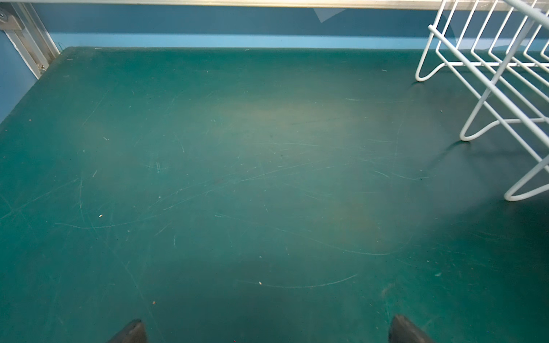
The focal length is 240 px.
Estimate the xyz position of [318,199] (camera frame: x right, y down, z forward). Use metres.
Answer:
(0.037, 0.023, 0.204)

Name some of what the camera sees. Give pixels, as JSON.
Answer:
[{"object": "rack", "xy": [510, 42]}]

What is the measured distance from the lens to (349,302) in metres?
0.156

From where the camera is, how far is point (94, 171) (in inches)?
8.34

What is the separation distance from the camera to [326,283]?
16.1 cm

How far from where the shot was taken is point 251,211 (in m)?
0.192

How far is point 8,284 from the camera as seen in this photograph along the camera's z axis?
0.151 m

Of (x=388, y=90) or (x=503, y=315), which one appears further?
(x=388, y=90)

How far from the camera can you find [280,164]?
0.225 meters

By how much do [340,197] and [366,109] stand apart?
131mm

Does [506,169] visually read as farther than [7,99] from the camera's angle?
No

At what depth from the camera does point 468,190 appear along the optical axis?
8.84 inches

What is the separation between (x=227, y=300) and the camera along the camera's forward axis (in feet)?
0.490

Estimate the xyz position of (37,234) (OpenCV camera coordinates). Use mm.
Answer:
(-178, 44, 173)

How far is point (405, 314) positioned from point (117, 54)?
42.7cm

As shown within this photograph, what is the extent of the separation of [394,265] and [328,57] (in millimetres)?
285

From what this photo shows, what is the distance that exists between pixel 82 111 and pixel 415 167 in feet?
1.145

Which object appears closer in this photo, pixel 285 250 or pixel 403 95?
pixel 285 250
